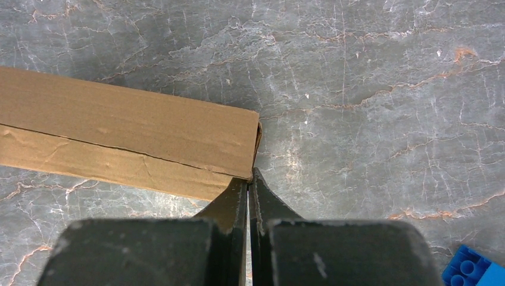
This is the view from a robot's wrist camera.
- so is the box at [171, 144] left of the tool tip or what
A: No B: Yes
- B
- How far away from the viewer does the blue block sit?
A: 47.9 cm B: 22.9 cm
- B
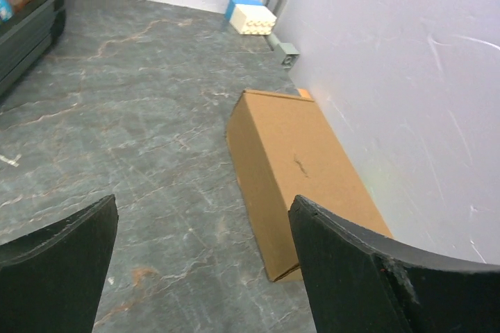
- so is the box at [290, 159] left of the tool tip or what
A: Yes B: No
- B
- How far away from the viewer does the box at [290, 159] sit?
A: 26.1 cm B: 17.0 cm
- A
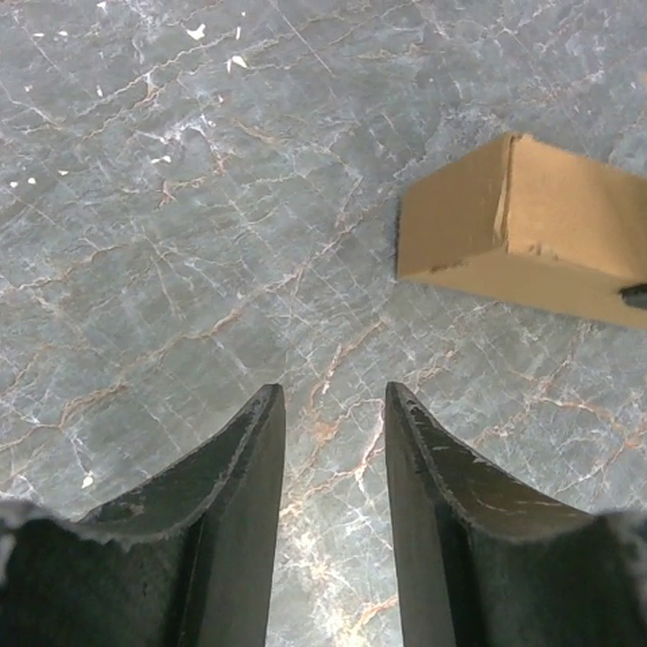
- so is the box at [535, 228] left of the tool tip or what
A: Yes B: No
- B
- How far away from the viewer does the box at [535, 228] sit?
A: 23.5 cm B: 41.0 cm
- A
